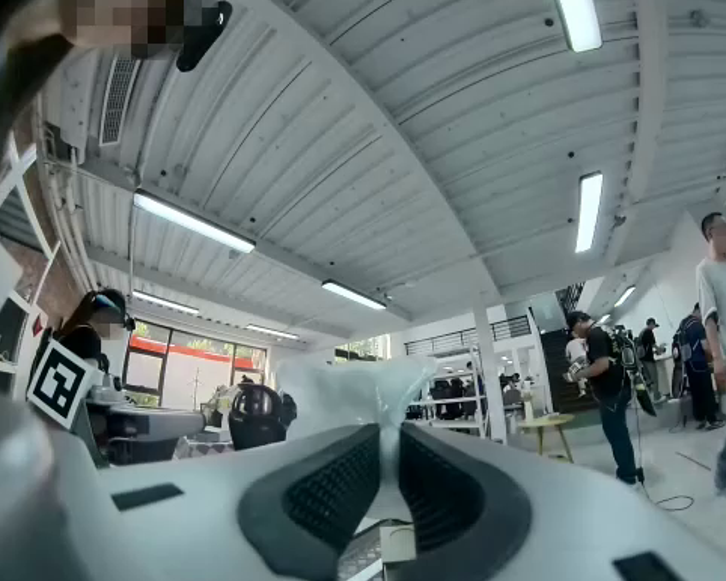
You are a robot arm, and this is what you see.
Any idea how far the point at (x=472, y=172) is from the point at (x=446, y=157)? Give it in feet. 1.0 ft
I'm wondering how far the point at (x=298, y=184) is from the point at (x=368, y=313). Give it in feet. 10.0 ft
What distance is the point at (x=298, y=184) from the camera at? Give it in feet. 6.7 ft
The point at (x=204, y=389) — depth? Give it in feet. 14.9 ft
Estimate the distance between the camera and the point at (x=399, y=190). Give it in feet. 6.8 ft
